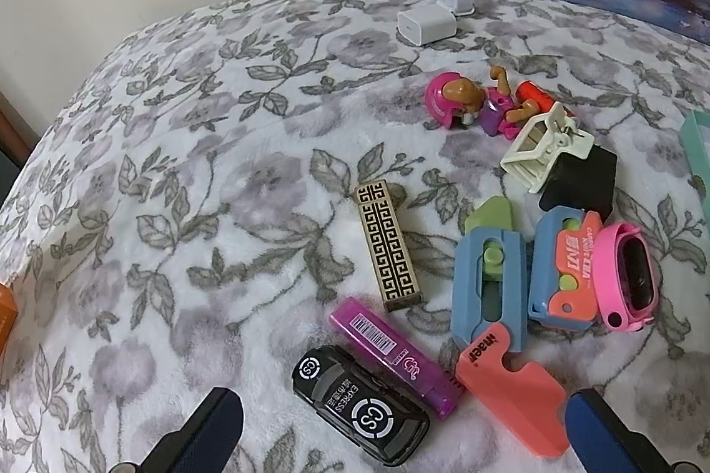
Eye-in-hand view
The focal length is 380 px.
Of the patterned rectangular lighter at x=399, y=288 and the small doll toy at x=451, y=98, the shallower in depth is the patterned rectangular lighter.
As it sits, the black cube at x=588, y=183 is 29mm tall.
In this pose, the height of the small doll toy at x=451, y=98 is 36mm.
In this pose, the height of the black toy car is 26mm.
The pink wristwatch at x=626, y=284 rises 35mm from the table.
